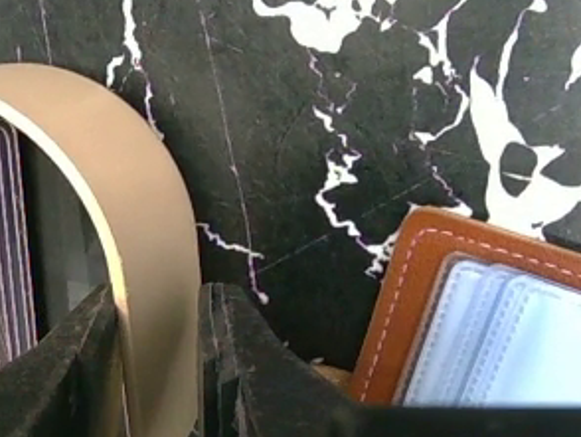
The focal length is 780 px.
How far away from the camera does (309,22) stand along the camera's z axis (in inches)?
5.91

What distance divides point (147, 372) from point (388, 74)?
71 millimetres

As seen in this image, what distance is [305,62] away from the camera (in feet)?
0.500

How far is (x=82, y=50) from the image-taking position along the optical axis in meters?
0.164

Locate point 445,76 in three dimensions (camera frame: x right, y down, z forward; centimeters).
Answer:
(2.8, -2.6, 14.6)

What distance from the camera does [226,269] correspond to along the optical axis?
6.65 inches

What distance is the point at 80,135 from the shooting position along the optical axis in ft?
0.448

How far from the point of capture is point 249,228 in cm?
16.5

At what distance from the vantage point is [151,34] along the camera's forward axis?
0.522ft

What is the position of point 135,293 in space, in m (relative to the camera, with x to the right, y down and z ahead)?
(-0.027, 0.013, 0.133)

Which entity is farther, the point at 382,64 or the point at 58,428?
the point at 382,64

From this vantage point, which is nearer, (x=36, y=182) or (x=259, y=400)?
(x=259, y=400)

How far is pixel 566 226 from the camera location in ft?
0.485

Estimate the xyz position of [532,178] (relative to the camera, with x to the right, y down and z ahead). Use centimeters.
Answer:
(4.4, -0.7, 14.7)

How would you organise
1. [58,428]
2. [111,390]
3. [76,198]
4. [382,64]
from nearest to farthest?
[58,428]
[111,390]
[382,64]
[76,198]

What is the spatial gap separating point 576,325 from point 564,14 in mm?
54

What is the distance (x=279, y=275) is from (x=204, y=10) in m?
0.057

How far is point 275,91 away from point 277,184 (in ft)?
0.062

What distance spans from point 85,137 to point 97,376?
0.049m

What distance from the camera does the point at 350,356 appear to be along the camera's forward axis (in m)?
0.166

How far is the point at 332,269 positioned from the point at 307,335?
0.053 ft

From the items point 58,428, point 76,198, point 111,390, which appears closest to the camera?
point 58,428

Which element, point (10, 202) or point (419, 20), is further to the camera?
point (10, 202)
